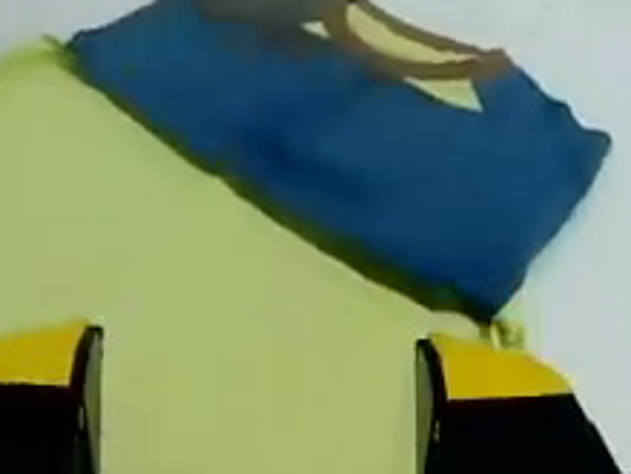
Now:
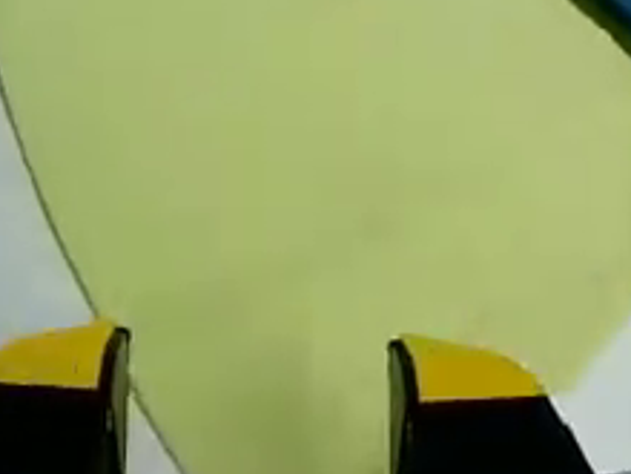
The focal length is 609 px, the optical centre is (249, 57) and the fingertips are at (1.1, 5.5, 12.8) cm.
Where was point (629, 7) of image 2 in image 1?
[367, 236]
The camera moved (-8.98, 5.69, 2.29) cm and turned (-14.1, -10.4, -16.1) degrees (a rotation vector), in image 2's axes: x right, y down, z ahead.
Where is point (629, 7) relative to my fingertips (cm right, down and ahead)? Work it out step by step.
Match in image 1: (367, 236)
Lens distortion: too large to triangulate
Depth: about 24.0 cm
Right of the camera: about 17.5 cm
Down from the camera: about -2.3 cm
From the fingertips = (right, down, depth) - fingertips = (17.5, -2.3, 24.0) - (1.1, 5.5, 12.8) = (16.4, -7.8, 11.2) cm
Between the fingers? no
